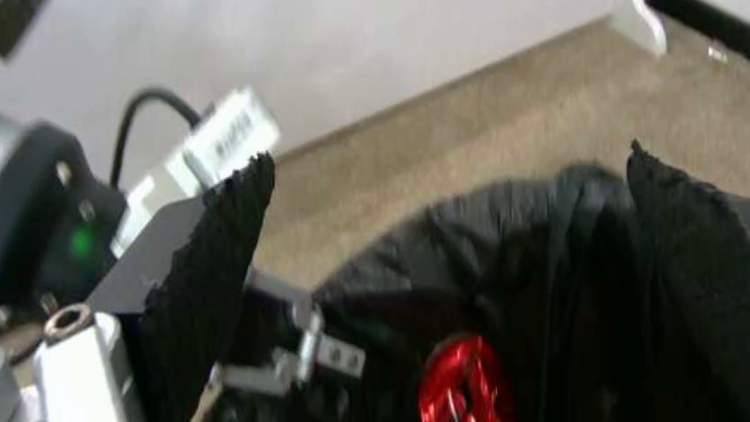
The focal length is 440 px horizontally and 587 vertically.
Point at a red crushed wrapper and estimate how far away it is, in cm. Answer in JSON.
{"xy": [463, 396], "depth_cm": 24.1}
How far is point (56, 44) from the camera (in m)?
0.577
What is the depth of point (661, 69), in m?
0.836
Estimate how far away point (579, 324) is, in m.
0.204
